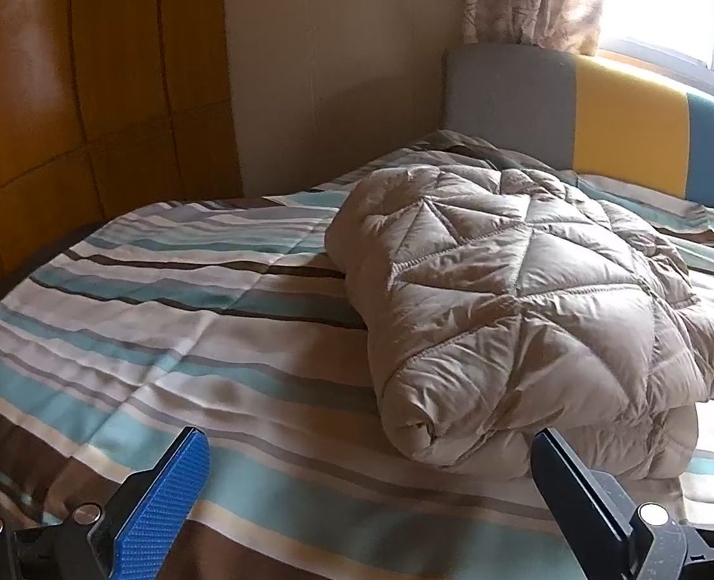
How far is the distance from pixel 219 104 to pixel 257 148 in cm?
27.4

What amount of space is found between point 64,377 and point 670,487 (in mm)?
541

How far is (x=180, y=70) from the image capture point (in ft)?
3.88

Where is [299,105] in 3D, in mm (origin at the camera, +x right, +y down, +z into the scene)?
(-235, -750, 1477)

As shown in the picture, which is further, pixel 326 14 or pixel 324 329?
pixel 326 14

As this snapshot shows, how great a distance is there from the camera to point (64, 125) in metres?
0.81

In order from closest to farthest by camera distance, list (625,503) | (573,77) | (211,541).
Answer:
(625,503)
(211,541)
(573,77)

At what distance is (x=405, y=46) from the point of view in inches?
47.49

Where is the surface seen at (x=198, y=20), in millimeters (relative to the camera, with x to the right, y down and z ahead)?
(-599, -1034, 1156)

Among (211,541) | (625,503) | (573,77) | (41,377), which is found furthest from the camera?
(573,77)

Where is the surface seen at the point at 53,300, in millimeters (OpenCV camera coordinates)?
(-427, 4, 439)

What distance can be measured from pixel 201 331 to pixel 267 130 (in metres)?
1.45

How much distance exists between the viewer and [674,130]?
0.79 meters

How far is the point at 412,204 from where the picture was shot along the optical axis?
0.32m

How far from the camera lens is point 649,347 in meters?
0.17

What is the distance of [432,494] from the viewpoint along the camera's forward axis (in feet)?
0.69

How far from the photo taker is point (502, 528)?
0.18 m

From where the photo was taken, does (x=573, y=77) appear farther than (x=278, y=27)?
No

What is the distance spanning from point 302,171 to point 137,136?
0.73 m

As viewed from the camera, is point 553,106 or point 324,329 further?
point 553,106

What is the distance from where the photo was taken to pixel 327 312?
14.77 inches

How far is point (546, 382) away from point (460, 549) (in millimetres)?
102

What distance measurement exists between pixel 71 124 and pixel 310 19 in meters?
0.92
